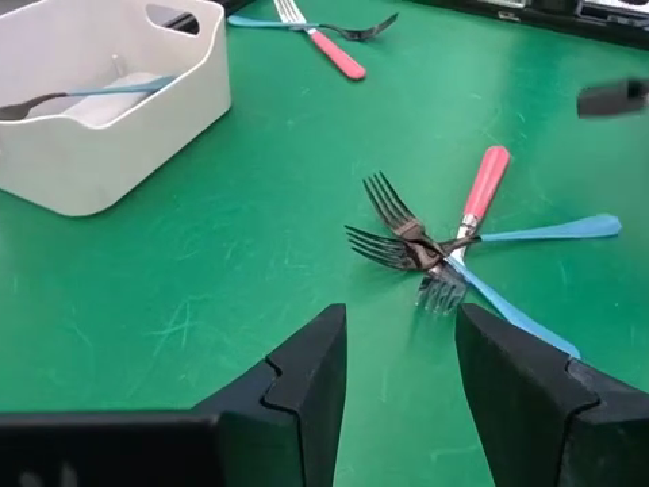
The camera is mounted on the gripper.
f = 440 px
**Tell me the distance from the viewpoint to point (158, 60). Measure in inches. Leave out the unit.**
16.8

**Tell me the distance from the viewpoint to point (628, 338). Measure in inches. Leave out the unit.**
9.4

**Tell me the distance from the viewpoint to point (517, 261). Measure in inches. Leave out the unit.**
11.0

**Tell me the distance from the viewpoint to point (630, 282). Measure in inches. Leave out the unit.**
10.5

**Tell me the distance from the viewpoint to point (206, 85). Measure in inches. Leave out the unit.**
14.2

